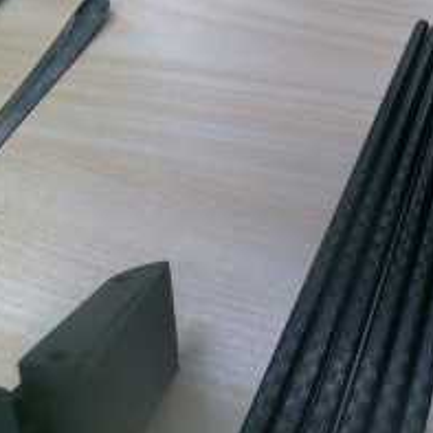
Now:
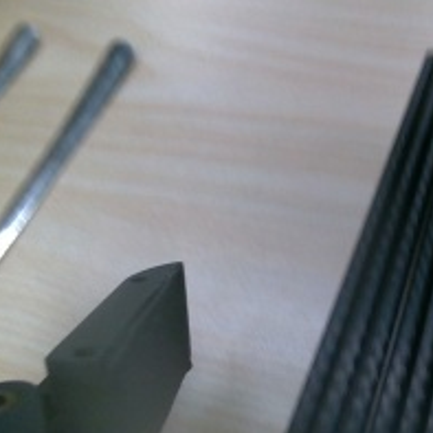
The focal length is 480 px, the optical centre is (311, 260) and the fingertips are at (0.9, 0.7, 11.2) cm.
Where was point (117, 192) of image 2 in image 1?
[84, 144]
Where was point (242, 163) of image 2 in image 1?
[220, 121]
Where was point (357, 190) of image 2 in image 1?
[340, 152]
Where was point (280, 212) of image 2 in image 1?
[257, 171]
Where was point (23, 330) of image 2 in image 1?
out of view
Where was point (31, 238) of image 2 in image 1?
out of view
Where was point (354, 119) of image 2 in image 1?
[340, 83]
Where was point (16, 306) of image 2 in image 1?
out of view
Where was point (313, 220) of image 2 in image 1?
[292, 182]
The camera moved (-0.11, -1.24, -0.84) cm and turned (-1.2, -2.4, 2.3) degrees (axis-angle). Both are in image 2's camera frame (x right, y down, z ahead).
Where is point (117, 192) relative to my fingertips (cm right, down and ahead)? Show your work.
Same point in image 1: (84, 144)
Lens distortion: small
With the camera's turn undone = (84, 144) rotated by (1.2, 2.4, -2.3) degrees = (102, 144)
Shift in y = 144 − 192 = -48 px
Pixels from centre = 144 − 260 = -116 px
Depth = (focal length × move down − pixels from centre × move ahead) ÷ shift = (480 × (-1.24) − (-116) × (-0.84)) ÷ (-48) = (-595.2 − 97.44) ÷ (-48) = -692.64 ÷ (-48) = 14.4 cm
Right of the camera = (x − centre x) × depth ÷ focal length = (117 − 311) × 14.4 ÷ 480 = -5.8 cm
Down from the camera = (y − centre y) × depth ÷ focal length = (192 − 260) × 14.4 ÷ 480 = -2.0 cm
Offset = (right, down, depth) − fingertips = (-5.8, -2.0, 14.4) − (0.9, 0.7, 11.2) = (-6.7, -2.7, 3.2) cm
Between the fingers? no
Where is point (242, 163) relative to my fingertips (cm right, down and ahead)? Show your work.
Same point in image 1: (220, 121)
Lens distortion: small
With the camera's turn undone = (220, 121) rotated by (1.2, 2.4, -2.3) degrees = (234, 114)
Shift in y = 114 − 163 = -49 px
Pixels from centre = 114 − 260 = -146 px
Depth = (focal length × move down − pixels from centre × move ahead) ÷ shift = (480 × (-1.24) − (-146) × (-0.84)) ÷ (-49) = (-595.2 − 122.64) ÷ (-49) = -717.84 ÷ (-49) = 14.6 cm
Right of the camera = (x − centre x) × depth ÷ focal length = (242 − 311) × 14.6 ÷ 480 = -2.1 cm
Down from the camera = (y − centre y) × depth ÷ focal length = (163 − 260) × 14.6 ÷ 480 = -3.0 cm
Offset = (right, down, depth) − fingertips = (-2.1, -3.0, 14.6) − (0.9, 0.7, 11.2) = (-3.0, -3.7, 3.4) cm
Between the fingers? no
